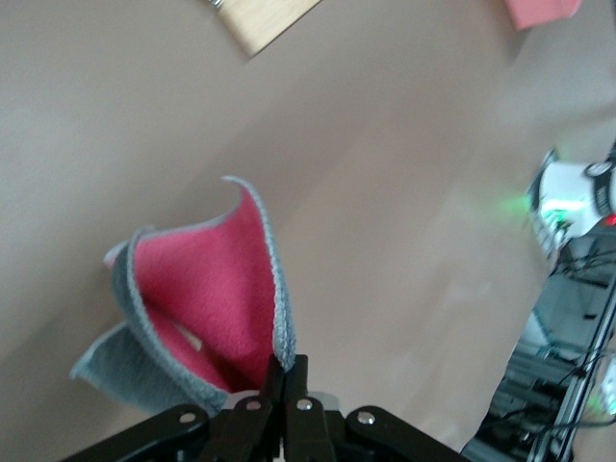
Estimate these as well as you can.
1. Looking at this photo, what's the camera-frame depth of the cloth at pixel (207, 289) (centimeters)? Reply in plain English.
Its depth is about 19 cm.
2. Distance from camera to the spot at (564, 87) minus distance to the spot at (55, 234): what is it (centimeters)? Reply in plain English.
About 64 cm further away.
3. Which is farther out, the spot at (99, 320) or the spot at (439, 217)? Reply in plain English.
The spot at (439, 217) is farther.
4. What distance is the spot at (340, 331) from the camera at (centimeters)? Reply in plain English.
Looks like 57 cm.
